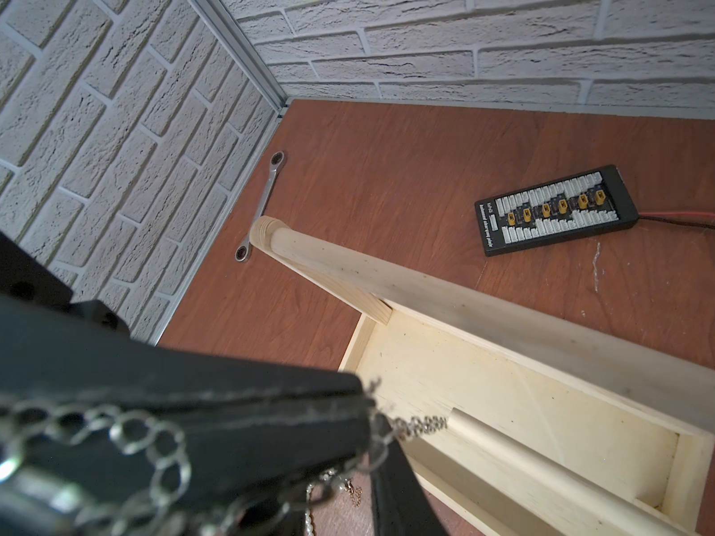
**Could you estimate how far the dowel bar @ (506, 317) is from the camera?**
125 millimetres

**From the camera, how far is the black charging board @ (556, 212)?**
352 millimetres

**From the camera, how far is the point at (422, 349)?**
372 millimetres

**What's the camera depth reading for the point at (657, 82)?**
342 millimetres

